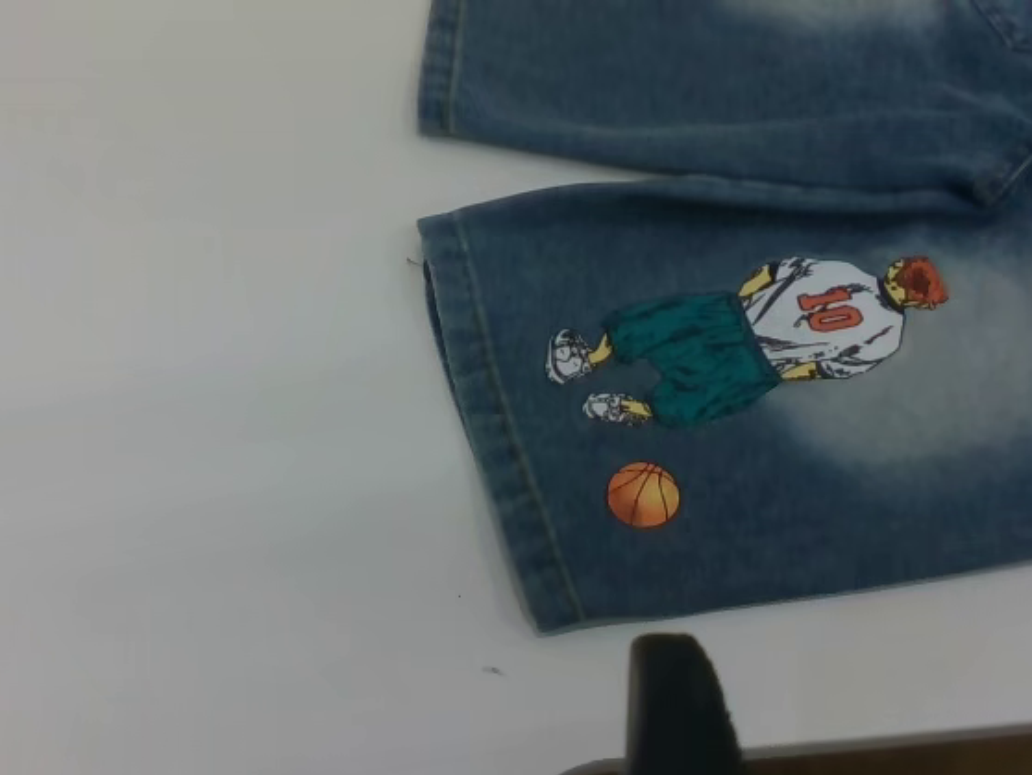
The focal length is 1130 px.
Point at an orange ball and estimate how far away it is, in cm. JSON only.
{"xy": [644, 494], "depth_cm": 42.9}
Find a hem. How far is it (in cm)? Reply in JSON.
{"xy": [455, 300], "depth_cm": 47.8}
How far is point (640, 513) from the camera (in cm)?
42.5
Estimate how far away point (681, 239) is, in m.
0.49
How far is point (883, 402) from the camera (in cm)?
44.8
